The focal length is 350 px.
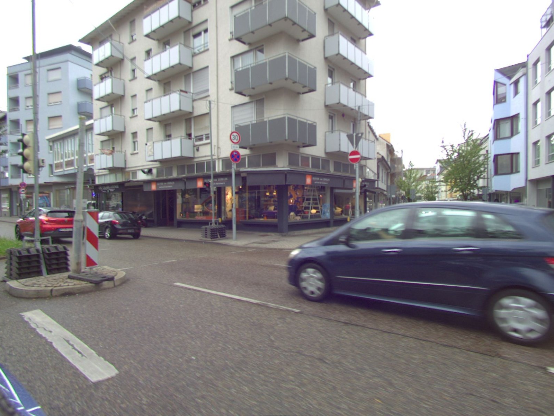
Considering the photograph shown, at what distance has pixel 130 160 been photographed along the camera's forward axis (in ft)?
89.2

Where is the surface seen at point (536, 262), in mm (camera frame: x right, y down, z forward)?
(2754, 556, 3645)

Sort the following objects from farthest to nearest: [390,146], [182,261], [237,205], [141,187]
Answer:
1. [390,146]
2. [141,187]
3. [237,205]
4. [182,261]

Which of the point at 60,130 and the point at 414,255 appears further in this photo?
the point at 60,130

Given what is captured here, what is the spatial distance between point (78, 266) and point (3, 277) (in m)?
1.79

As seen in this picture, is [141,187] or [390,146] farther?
[390,146]

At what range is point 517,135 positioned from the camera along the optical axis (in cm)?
3007

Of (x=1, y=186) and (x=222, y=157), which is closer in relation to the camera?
(x=222, y=157)

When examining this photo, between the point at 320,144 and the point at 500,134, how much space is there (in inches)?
902

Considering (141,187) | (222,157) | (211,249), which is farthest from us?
(141,187)

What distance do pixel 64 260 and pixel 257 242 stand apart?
9144mm

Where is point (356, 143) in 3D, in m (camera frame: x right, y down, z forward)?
(5.03, -3.99, 21.79)

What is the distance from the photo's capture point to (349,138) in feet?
68.9

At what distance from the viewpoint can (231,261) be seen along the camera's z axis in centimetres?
989

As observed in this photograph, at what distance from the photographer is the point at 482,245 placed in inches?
158

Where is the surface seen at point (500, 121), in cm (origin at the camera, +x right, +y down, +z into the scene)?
(2142, -805, 3302)

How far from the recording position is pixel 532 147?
88.2ft

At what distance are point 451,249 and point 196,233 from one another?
1768 centimetres

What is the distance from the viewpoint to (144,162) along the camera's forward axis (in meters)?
25.9

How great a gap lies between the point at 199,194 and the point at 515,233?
2250cm

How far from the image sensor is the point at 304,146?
732 inches

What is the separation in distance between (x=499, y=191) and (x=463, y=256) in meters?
38.0

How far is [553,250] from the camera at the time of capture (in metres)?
3.60
